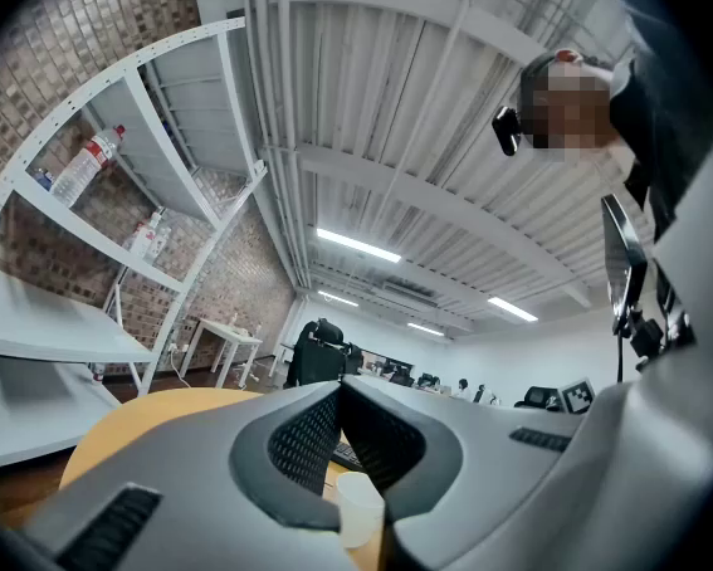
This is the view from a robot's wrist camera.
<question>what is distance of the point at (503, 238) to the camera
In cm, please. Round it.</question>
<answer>184 cm</answer>
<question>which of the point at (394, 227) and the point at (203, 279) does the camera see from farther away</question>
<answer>the point at (394, 227)</answer>
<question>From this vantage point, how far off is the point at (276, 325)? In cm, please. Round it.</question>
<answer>441 cm</answer>
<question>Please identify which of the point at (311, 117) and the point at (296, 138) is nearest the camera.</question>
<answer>the point at (311, 117)</answer>
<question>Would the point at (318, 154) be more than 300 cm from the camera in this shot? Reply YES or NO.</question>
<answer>NO</answer>
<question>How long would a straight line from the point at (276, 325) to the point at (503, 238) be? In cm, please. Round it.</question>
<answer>472 cm</answer>
